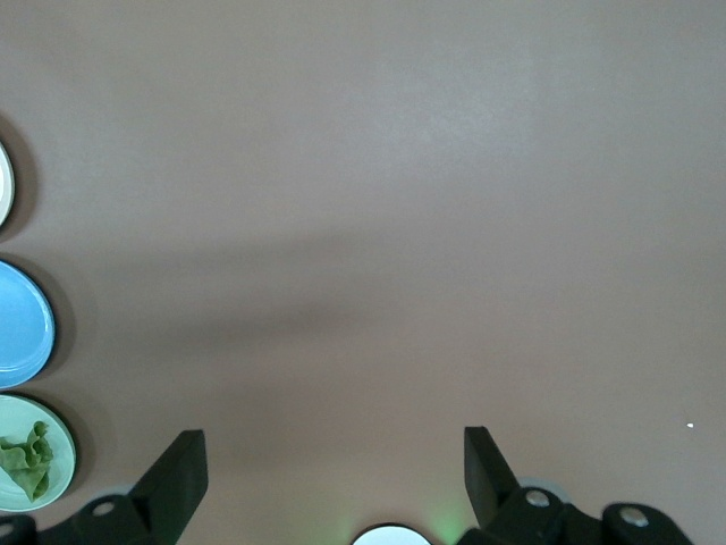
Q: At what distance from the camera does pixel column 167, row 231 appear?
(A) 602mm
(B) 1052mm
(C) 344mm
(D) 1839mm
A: A
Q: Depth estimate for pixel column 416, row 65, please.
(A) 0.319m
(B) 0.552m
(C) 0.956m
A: B
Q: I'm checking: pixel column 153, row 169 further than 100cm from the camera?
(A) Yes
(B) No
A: B
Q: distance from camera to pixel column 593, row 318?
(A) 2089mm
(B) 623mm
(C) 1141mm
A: B
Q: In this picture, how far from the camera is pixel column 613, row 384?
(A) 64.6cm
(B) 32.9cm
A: A
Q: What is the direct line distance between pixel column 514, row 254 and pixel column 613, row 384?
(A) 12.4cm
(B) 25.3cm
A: B
